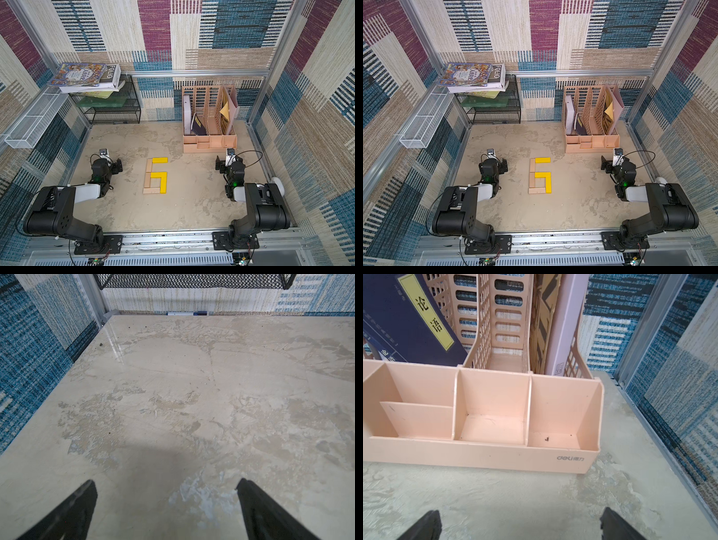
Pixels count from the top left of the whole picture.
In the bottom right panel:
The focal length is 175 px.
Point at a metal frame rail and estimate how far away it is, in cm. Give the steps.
Position in the image: (652, 324)
Edges: (639, 321), (657, 330)
Span in the image = √((657 − 639)² + (330 − 321)²) = 20 px
Physical span ≈ 4.3 cm
Depth = focal length × physical span ÷ span in the image = 175 × 4.3 ÷ 20 = 37.6 cm
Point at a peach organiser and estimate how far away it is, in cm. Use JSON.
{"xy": [437, 456], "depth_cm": 19.7}
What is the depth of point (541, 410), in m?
0.230
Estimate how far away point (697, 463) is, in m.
0.283
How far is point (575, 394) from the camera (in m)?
0.215
